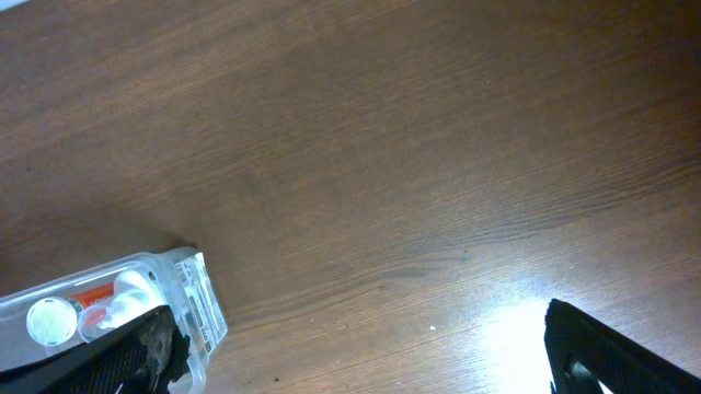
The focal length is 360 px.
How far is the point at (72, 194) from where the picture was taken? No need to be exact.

The camera is 390 millimeters from the point at (72, 194).

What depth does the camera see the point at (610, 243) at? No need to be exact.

Approximately 377 millimeters.

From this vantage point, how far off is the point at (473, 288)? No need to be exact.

Approximately 384 millimeters.

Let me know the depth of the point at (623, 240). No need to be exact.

Roughly 376 millimeters.

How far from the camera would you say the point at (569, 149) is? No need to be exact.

Roughly 374 millimeters.

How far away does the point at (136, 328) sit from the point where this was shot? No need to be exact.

Roughly 76 millimeters from the viewpoint.

